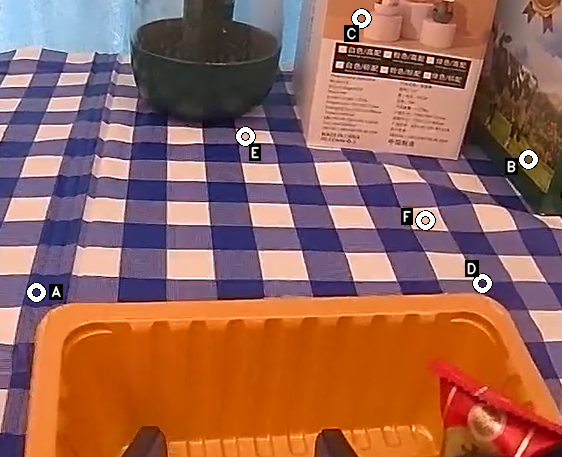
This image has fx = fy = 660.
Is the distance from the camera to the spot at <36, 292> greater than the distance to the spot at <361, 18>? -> no
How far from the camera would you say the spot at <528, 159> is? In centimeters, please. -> It's about 50.2cm away.
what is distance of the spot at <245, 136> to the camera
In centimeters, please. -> I'd say 53.0cm.
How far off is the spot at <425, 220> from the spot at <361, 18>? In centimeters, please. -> ~15.6cm
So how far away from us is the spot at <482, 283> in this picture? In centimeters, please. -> About 41.4cm.
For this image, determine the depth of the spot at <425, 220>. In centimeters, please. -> The depth is 46.6cm.
